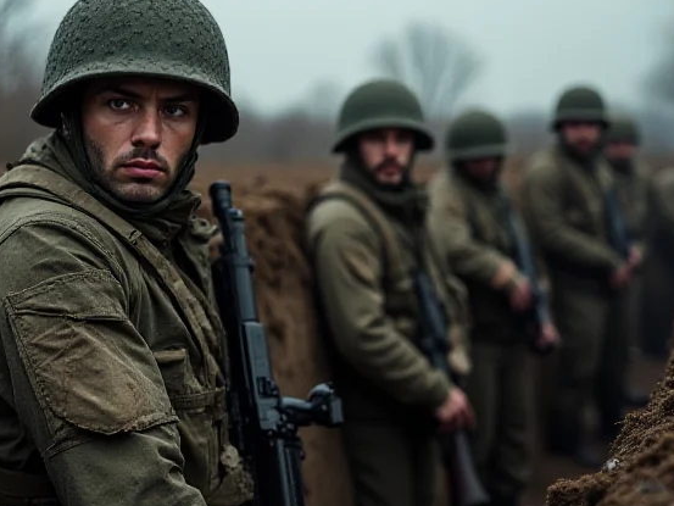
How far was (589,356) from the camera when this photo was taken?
7.62 metres

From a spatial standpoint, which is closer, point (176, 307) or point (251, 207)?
point (176, 307)

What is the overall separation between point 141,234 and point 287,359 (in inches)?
74.6

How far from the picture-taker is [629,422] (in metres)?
2.35

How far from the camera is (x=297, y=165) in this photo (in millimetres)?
14431

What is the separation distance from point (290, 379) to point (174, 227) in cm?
179

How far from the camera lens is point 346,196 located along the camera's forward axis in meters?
4.61

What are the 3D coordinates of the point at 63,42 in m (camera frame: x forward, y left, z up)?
(2.52, 0.75, 0.58)

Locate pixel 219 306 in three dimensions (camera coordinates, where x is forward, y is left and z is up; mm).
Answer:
(3019, 384, -176)

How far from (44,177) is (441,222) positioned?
4.07 metres

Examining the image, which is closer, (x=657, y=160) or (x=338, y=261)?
(x=338, y=261)

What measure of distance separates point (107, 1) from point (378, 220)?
2.26 meters

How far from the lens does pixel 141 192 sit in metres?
2.40

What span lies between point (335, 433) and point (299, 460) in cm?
174

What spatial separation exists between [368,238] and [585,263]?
3463mm

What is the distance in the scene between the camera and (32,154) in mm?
2479

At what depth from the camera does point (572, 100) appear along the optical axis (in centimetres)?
782

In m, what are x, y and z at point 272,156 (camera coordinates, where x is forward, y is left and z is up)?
(21.76, 1.53, 2.28)

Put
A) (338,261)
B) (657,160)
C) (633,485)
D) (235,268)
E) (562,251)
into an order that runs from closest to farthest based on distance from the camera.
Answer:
(633,485) < (235,268) < (338,261) < (562,251) < (657,160)

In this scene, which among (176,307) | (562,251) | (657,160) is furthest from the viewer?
(657,160)

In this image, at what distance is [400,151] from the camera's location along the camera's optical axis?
4.80 meters

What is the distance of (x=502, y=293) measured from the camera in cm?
620

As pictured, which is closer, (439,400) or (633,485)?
(633,485)
